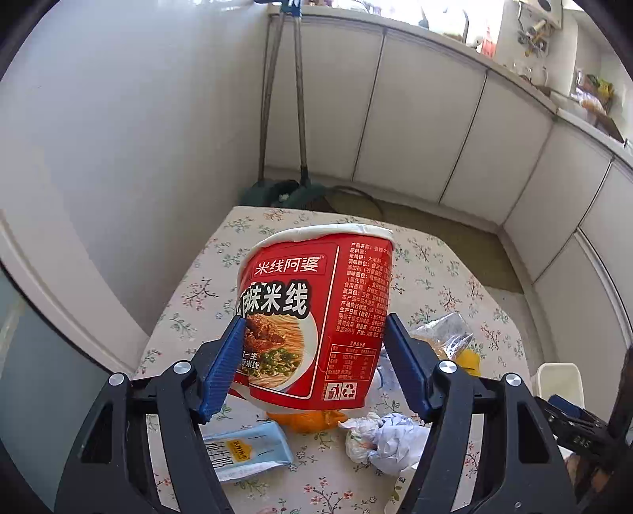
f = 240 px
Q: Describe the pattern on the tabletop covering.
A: It has a small floral pattern of sprigs and leaves on a pale background.
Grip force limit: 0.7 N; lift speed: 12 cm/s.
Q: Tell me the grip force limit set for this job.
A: The grip force limit is 0.7 N.
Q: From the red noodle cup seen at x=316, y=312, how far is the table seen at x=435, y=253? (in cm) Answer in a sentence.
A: I get 41.9 centimetres.
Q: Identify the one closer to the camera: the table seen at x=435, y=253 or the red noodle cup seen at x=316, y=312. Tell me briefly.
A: The red noodle cup, I think.
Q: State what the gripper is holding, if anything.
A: The gripper is holding a red instant noodle cup between its blue-padded fingers.
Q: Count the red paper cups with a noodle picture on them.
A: One cup
